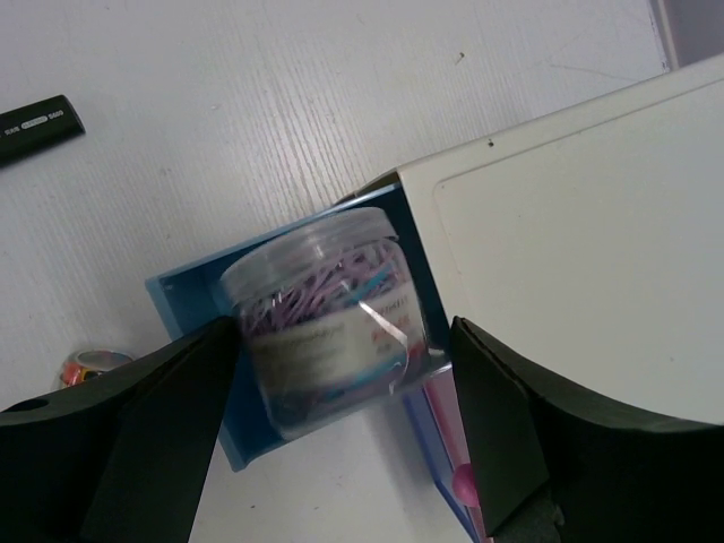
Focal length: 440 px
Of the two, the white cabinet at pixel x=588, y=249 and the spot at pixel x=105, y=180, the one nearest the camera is the white cabinet at pixel x=588, y=249.
